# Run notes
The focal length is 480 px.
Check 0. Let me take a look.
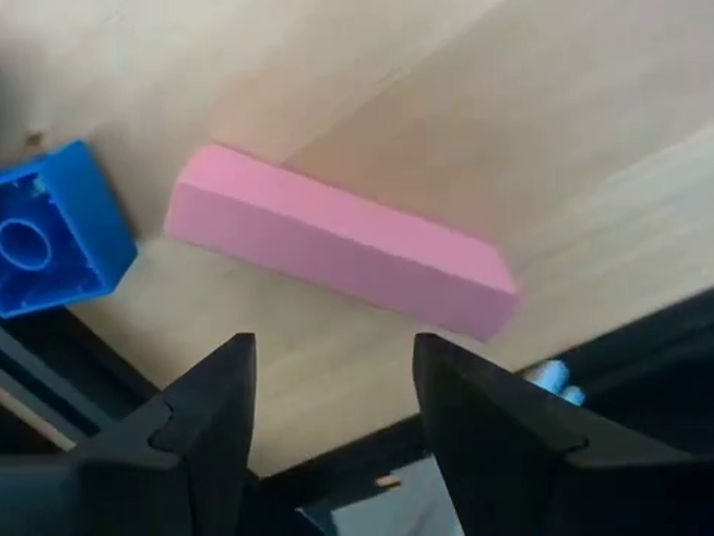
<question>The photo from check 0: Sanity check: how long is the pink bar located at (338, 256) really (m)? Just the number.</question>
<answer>0.076</answer>
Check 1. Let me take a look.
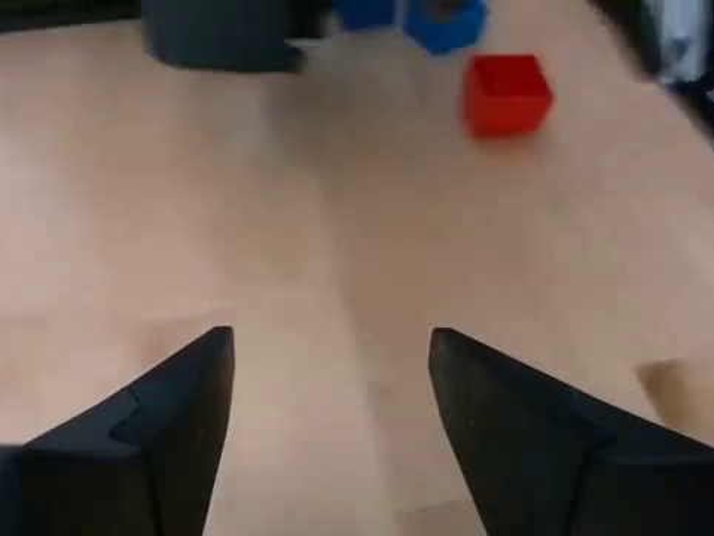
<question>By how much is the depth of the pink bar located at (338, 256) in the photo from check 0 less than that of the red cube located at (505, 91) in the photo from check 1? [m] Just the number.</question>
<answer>0.111</answer>
